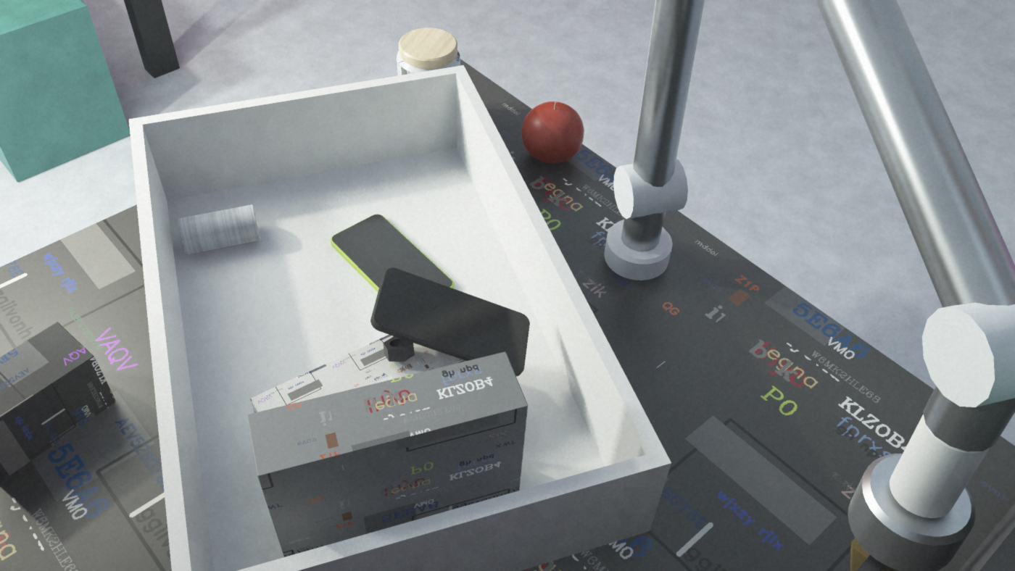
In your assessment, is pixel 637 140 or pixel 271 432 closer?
pixel 271 432

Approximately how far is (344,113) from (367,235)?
15.9 centimetres

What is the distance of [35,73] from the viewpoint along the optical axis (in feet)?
6.402

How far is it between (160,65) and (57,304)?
1522 millimetres

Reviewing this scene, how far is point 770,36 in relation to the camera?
8.544ft

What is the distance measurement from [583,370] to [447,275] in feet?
0.755

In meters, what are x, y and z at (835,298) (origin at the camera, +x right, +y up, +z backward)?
(0.696, -0.027, -1.922)

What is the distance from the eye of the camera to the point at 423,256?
1.059 meters

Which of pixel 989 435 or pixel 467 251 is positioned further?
pixel 467 251

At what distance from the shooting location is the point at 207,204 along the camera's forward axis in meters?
1.117

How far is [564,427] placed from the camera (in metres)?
0.915

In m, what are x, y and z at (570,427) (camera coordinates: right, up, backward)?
(0.063, -0.144, -0.915)

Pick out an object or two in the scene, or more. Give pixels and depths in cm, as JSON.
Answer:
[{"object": "nut", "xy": [398, 349], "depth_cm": 85.2}, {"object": "box", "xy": [390, 451], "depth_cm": 71.3}]

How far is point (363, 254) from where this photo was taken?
105.8cm

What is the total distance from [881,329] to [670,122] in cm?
115.6

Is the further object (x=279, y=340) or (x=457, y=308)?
(x=279, y=340)

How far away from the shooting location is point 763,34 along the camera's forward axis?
8.565 feet

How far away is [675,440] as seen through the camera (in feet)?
2.995
